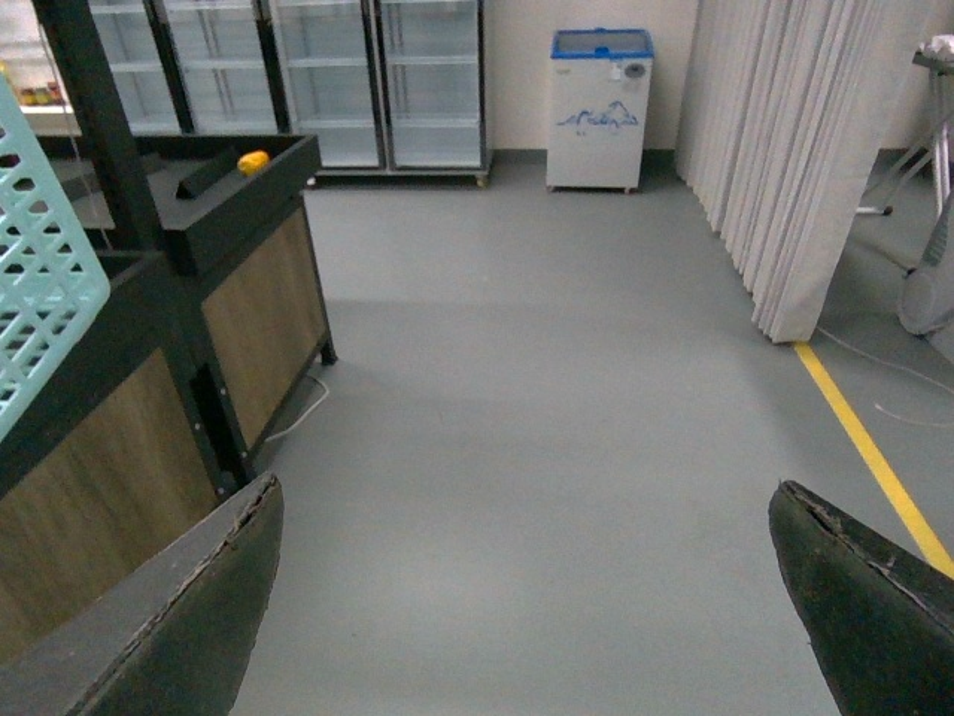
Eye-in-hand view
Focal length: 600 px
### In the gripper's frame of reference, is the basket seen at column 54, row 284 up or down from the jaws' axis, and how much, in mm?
down 69 mm

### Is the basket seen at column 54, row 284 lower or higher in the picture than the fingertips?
higher

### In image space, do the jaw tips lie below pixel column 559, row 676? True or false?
false

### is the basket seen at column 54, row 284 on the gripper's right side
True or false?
false

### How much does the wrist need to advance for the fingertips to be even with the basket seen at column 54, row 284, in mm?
about 264 mm

